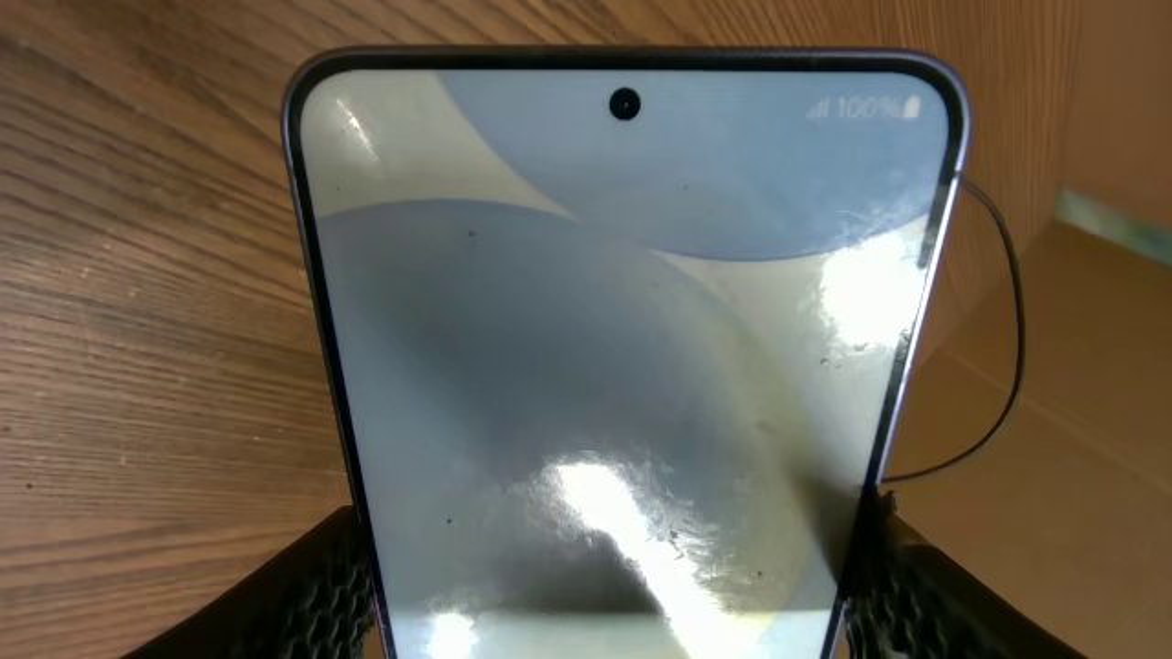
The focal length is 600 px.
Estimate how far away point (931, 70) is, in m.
0.061
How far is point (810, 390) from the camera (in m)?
0.075
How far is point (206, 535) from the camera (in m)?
0.248
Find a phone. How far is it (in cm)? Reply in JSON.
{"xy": [625, 229], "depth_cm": 6.7}
